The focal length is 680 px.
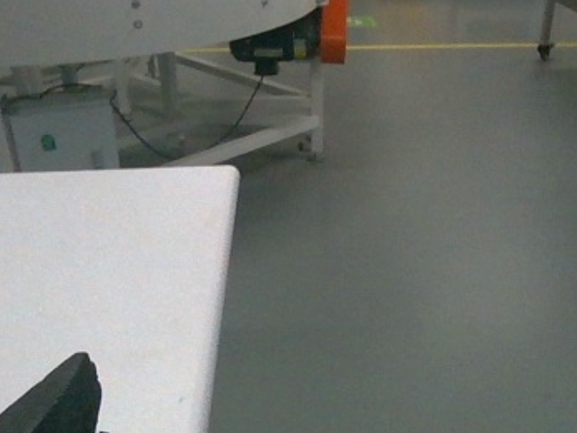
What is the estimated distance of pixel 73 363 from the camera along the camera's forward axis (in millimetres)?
96

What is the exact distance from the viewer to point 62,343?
0.511 m

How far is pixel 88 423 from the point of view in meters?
0.097

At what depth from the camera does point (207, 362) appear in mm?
488

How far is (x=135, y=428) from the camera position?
433 millimetres

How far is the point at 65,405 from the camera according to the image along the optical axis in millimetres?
90

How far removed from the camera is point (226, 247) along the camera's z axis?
634 mm

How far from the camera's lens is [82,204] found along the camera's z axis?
703mm

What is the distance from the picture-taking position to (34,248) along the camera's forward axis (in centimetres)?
63.2
